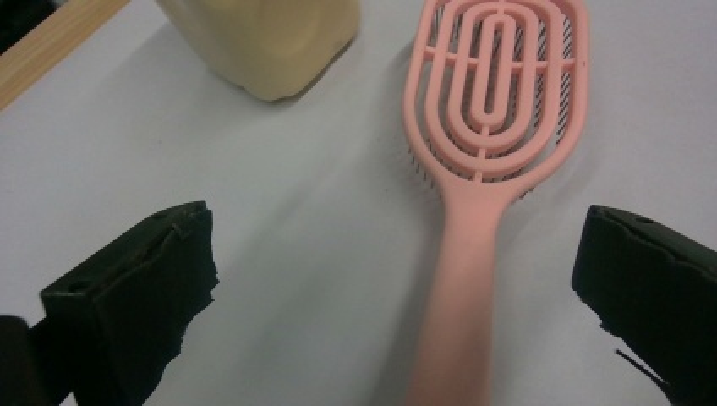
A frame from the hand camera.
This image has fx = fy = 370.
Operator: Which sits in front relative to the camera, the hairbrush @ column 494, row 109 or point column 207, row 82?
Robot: The closer one is the hairbrush @ column 494, row 109.
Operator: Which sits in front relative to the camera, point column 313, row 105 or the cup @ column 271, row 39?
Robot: The closer one is the cup @ column 271, row 39.
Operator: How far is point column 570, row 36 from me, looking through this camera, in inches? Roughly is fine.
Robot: 6 inches or so.
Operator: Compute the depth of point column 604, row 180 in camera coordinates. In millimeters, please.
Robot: 165 millimeters or so.
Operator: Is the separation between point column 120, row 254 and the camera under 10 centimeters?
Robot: Yes.
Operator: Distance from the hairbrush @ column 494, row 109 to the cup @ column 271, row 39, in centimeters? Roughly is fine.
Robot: Straight line: 10 centimeters.
